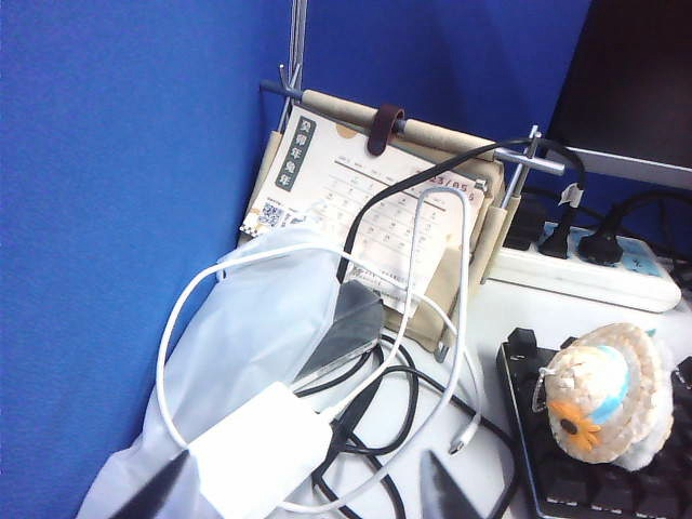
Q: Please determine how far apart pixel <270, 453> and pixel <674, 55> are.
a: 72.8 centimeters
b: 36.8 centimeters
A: b
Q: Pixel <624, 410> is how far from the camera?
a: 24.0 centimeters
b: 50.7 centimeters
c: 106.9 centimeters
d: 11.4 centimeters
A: a
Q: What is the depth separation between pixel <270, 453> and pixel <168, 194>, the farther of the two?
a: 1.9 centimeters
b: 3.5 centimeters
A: b
